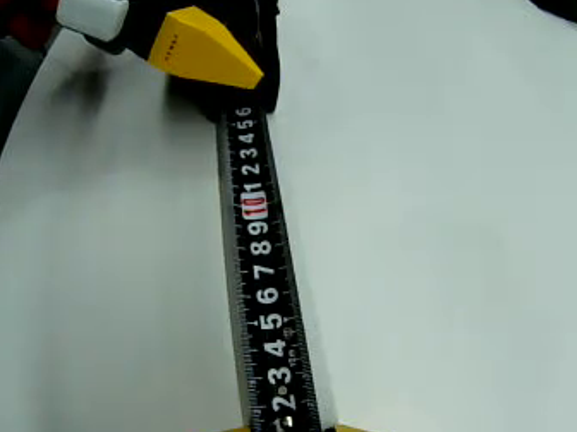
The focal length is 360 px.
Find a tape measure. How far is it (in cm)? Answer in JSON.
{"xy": [272, 342], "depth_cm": 11.9}
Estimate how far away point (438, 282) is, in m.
0.150
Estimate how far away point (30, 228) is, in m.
0.160
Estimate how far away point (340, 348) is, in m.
0.139
